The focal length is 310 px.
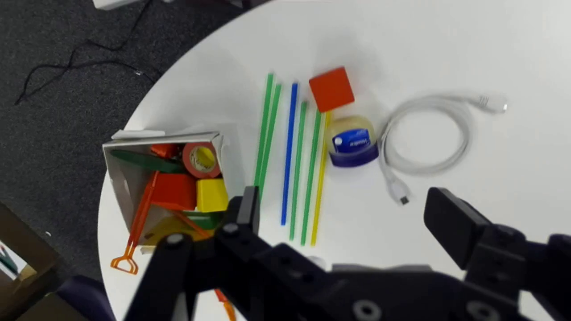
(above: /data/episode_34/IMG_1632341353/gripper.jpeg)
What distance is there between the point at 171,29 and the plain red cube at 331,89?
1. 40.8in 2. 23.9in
1

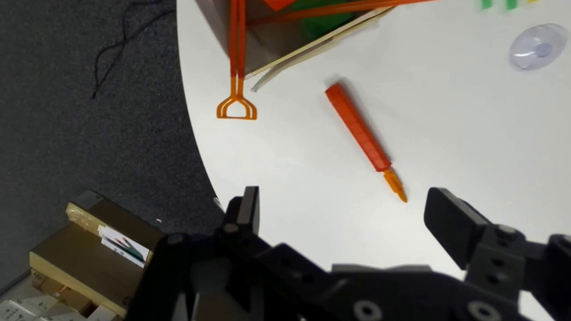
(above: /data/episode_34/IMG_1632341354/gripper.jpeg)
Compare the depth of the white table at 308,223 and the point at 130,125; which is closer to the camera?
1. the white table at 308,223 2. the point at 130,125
1

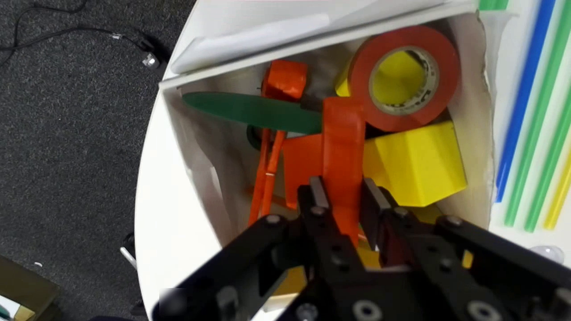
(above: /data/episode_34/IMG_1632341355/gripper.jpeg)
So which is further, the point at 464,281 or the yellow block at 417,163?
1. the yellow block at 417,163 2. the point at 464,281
1

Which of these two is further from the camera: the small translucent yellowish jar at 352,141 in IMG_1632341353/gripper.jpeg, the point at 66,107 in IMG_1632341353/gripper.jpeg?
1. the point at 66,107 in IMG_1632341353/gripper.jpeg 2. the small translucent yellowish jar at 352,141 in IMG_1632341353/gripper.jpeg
1

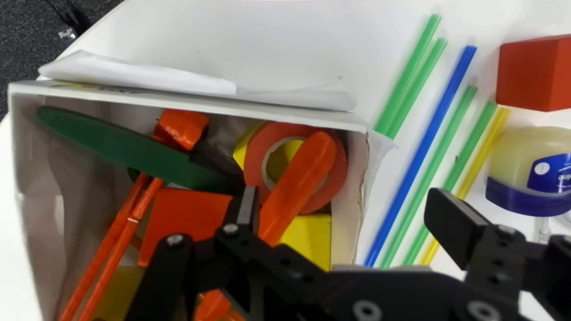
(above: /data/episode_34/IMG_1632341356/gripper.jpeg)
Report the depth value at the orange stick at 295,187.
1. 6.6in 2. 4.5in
1

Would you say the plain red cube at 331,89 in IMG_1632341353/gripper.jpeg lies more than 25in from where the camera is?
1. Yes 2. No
2

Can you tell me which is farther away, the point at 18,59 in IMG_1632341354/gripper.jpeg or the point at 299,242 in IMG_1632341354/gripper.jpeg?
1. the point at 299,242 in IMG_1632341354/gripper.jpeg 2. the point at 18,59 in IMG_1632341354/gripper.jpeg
2

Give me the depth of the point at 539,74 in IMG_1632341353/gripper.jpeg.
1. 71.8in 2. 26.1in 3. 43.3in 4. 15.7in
4

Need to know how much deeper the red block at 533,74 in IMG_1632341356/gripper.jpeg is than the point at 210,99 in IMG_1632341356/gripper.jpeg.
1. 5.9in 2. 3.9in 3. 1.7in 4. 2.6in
4

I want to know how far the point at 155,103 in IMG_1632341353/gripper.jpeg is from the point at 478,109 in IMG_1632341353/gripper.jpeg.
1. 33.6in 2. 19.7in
2

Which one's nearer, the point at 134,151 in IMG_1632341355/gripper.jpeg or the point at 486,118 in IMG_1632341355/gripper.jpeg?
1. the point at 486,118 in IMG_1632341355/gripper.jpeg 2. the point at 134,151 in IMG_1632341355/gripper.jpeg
1

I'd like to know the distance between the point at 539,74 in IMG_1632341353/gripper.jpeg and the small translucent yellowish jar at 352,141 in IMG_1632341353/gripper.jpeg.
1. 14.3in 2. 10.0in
2

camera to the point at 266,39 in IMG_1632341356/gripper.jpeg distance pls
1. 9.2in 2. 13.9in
1

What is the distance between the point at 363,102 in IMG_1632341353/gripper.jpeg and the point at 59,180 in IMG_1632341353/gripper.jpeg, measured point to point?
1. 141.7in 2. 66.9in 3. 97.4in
2

